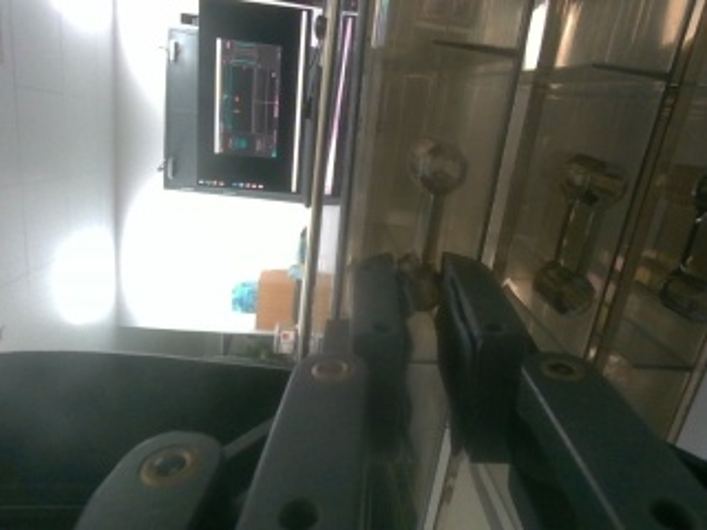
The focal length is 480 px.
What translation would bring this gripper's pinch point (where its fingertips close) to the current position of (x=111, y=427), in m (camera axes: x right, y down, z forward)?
(-0.590, 0.380, 1.045)

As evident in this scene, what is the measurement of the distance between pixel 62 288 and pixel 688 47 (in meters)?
4.201

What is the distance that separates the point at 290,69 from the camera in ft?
5.224

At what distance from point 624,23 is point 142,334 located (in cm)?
477.7

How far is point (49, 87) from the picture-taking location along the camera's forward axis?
3.272m

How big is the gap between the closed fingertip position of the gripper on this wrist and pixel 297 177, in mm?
1636

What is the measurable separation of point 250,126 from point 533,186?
5.496 ft

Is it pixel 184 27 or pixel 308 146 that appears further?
pixel 184 27

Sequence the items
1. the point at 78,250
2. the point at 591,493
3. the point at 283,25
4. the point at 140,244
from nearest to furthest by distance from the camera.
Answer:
the point at 591,493 → the point at 283,25 → the point at 78,250 → the point at 140,244

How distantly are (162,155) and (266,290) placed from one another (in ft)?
4.621

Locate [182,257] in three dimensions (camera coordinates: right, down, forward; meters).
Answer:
(-1.479, -0.067, 4.205)

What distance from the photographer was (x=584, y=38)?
0.085 meters

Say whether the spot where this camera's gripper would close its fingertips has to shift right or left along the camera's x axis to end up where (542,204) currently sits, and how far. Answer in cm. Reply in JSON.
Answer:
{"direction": "right", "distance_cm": 2.4}

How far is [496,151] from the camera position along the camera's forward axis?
0.300ft

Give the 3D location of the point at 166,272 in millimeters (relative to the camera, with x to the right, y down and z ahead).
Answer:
(-1627, 68, 4243)

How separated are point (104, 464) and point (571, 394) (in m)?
1.332

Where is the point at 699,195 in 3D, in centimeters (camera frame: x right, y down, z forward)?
(8.2, -1.6, 11.0)

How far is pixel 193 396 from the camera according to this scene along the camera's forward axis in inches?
45.20

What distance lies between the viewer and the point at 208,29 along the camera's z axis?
156.6 cm

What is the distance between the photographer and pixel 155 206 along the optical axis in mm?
4097

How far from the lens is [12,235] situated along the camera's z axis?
307.6 centimetres

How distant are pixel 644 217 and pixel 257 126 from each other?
166.1 cm

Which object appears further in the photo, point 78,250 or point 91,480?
point 78,250

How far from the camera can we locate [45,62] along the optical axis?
3216mm

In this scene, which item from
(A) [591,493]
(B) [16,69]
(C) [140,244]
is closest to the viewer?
(A) [591,493]

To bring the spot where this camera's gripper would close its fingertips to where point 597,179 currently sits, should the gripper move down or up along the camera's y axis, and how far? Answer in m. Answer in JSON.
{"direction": "up", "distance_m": 0.023}

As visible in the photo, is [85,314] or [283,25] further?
[85,314]
